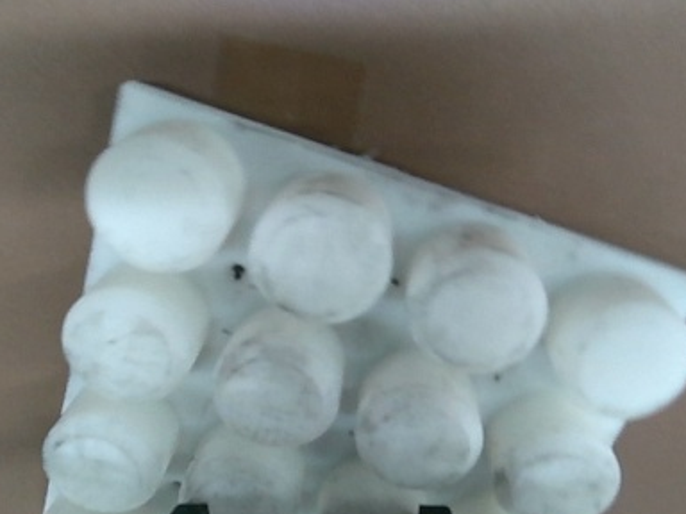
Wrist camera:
camera-to-spot at pixel (449,170) distance (metres)	0.140
camera depth of the spot at pixel (654,138) (metres)	0.134
depth to the spot at pixel (292,500) (metres)	0.152
estimated depth of the spot at pixel (231,466) (metres)	0.148
measured depth of the spot at pixel (452,181) (metres)	0.140
closest between the spot at pixel (322,182) and the spot at pixel (334,463)	spot at pixel (322,182)
est. distance the spot at pixel (654,138) to the spot at pixel (322,182) (metres)	0.066
